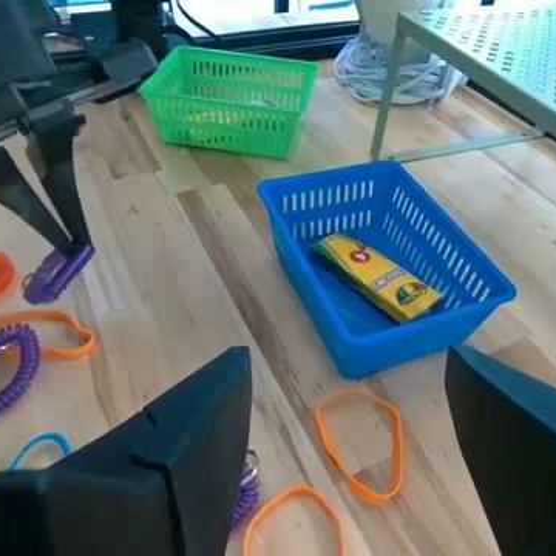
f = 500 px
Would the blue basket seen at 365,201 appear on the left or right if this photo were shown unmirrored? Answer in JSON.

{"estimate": "right"}

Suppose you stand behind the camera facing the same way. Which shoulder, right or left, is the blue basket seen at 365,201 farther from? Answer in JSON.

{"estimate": "left"}

